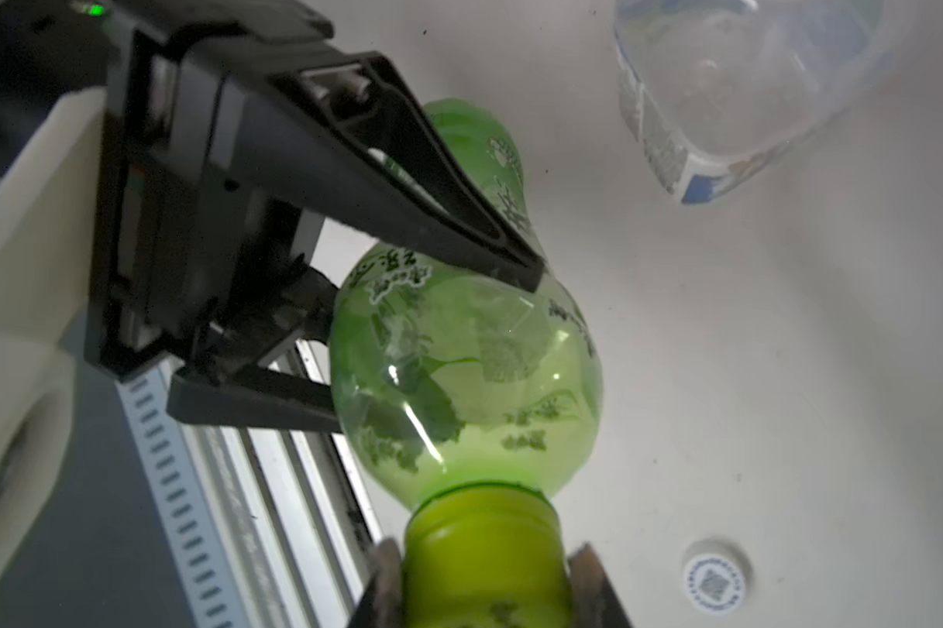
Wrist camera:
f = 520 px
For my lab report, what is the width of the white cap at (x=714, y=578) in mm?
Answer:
31
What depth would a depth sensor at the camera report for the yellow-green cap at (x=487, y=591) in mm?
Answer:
80
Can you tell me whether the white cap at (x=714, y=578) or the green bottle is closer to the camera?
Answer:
green bottle
